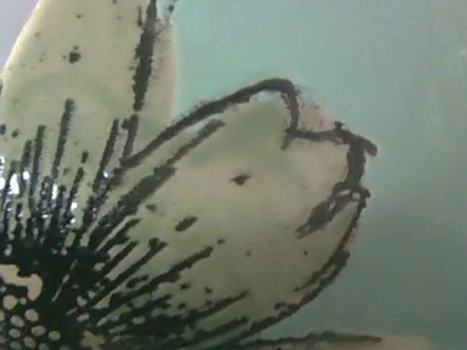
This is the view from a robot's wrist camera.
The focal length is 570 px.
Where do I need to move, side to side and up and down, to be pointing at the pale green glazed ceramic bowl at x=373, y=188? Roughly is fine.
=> 0.01 m right, then 0.03 m up
